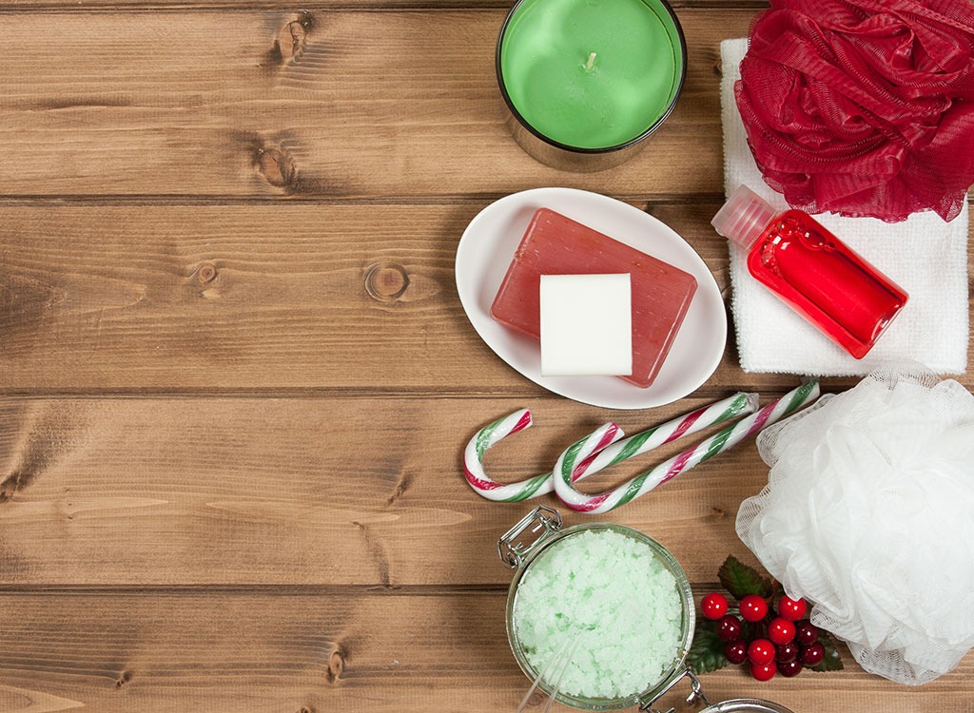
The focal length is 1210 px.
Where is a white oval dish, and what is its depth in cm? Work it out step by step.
Pixel: (621, 227)
Opposite edges: (463, 231), (719, 357)
Size in the image = sqrt((719 - 463)^2 + (357 - 231)^2) = 285 px
True size ≈ 13.7 cm
Distance from the camera = focal length * true size / size in the image = 1210 * 13.7 / 285 = 58.2 cm
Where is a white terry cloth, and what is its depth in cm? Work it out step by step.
Pixel: (876, 240)
Opposite edges: (724, 173), (964, 369)
Size in the image = sqrt((964 - 724)^2 + (369 - 173)^2) = 310 px
True size ≈ 14.7 cm
Distance from the camera = focal length * true size / size in the image = 1210 * 14.7 / 310 = 57.4 cm
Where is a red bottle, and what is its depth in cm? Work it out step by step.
Pixel: (812, 270)
Opposite edges: (725, 203), (885, 328)
Size in the image = sqrt((885 - 725)^2 + (328 - 203)^2) = 203 px
True size ≈ 9.5 cm
Distance from the camera = focal length * true size / size in the image = 1210 * 9.5 / 203 = 56.6 cm
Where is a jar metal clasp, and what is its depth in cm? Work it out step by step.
Pixel: (532, 526)
Opposite edges: (500, 560), (555, 510)
Size in the image = sqrt((555 - 500)^2 + (560 - 510)^2) = 74 px
True size ≈ 3.6 cm
Distance from the camera = focal length * true size / size in the image = 1210 * 3.6 / 74 = 58.9 cm
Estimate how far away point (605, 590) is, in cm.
54.4
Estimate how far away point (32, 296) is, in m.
0.602
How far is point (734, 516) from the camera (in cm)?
59.0
